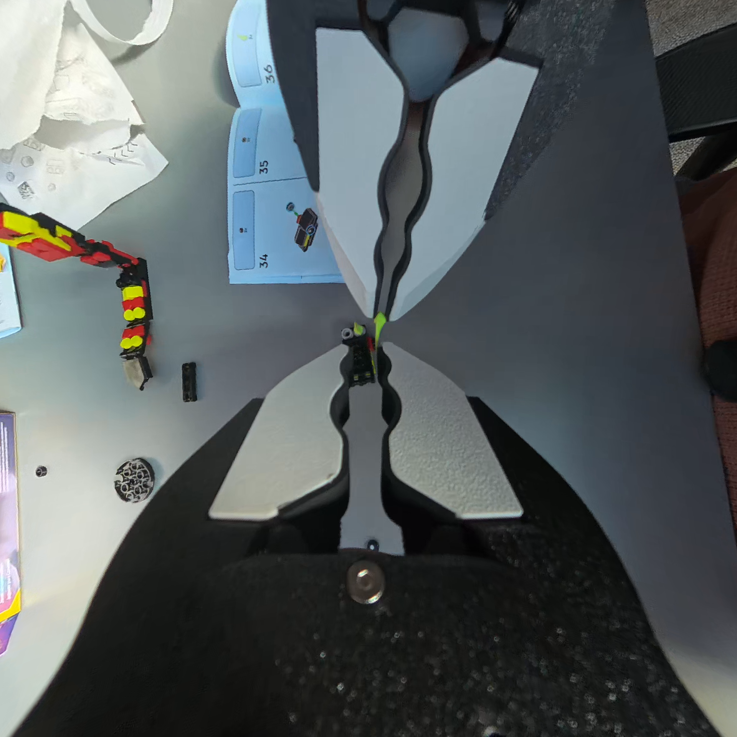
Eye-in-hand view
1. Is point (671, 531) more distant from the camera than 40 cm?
no
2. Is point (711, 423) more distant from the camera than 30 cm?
no
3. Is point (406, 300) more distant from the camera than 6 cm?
yes
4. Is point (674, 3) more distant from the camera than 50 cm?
yes
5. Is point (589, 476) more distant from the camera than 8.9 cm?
yes
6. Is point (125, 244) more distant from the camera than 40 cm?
no
